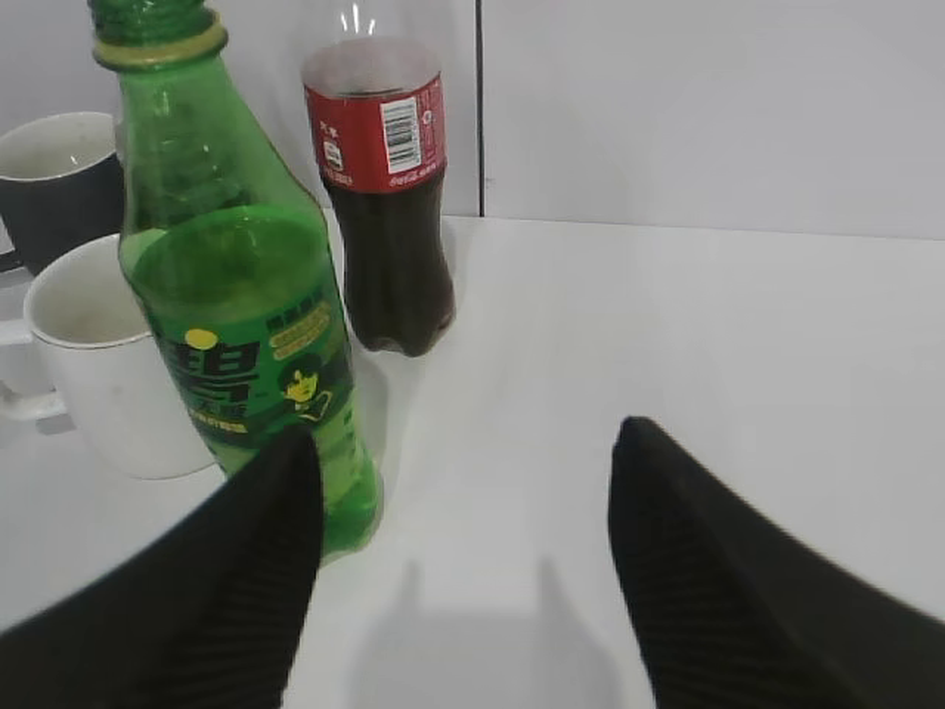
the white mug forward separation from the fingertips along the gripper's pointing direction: 23.2 centimeters
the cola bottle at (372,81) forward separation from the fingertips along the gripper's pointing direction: 23.4 centimeters
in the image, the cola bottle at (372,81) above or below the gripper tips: above
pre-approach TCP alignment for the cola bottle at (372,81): left 3.7 centimeters, up 4.0 centimeters
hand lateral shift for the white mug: left 18.3 centimeters
